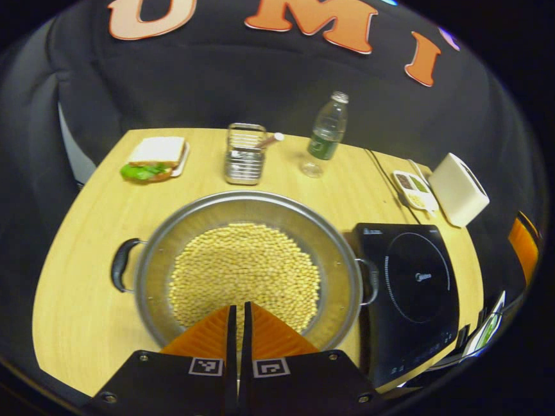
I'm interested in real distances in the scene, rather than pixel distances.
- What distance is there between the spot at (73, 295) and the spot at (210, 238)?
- 27.2 cm
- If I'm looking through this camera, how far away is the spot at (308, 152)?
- 44.6 cm
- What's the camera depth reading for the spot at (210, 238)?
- 30.3 cm
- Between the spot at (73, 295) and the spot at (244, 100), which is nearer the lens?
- the spot at (73, 295)
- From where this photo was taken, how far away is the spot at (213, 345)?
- 8.2 cm
